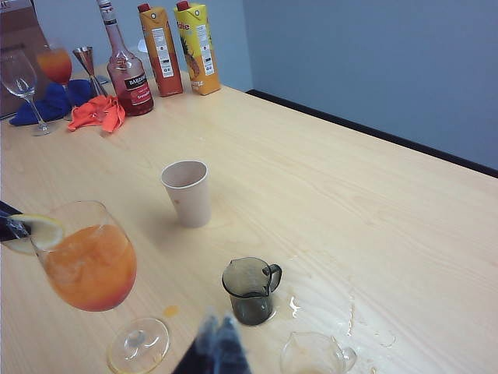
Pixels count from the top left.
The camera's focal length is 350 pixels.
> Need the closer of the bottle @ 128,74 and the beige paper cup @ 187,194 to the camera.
Closer: the beige paper cup
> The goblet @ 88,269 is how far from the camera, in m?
That's 0.310 m.
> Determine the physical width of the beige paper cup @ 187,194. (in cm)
Close to 6.1 cm.
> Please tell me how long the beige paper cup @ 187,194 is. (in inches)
4.2 in, roughly.
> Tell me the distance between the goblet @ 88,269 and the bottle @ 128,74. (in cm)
I get 73.0 cm.
